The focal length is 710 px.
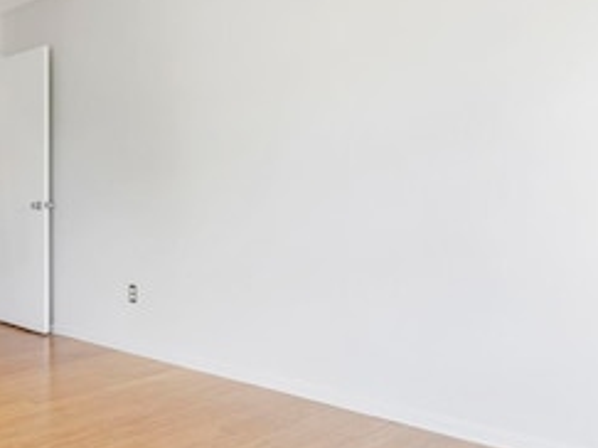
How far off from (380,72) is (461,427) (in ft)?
5.06

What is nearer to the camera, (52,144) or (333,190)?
(333,190)

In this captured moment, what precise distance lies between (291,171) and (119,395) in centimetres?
141

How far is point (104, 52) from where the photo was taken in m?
4.45

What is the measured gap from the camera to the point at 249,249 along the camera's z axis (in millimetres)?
3757

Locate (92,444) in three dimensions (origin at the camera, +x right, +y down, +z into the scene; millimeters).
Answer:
(-839, 881, 2829)

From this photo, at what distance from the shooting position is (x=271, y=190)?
3641 mm

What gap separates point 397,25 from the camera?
3136 mm

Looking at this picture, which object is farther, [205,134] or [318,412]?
[205,134]

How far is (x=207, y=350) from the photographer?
3.97 metres

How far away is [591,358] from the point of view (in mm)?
2714

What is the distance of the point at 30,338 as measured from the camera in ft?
15.5

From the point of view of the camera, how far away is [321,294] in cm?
347

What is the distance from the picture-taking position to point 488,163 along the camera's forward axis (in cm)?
290

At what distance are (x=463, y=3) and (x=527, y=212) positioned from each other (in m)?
0.88

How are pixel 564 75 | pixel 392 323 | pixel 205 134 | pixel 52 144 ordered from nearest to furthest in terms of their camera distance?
pixel 564 75 < pixel 392 323 < pixel 205 134 < pixel 52 144

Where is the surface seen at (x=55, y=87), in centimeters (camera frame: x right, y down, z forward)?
(-172, -96, 480)

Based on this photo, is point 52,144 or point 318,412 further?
point 52,144

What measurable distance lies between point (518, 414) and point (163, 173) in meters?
2.31

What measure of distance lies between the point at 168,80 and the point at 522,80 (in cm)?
209

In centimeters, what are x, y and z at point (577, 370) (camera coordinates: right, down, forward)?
(100, 53, 275)

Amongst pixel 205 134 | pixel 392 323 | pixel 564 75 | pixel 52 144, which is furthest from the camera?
pixel 52 144

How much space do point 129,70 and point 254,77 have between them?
1043 millimetres
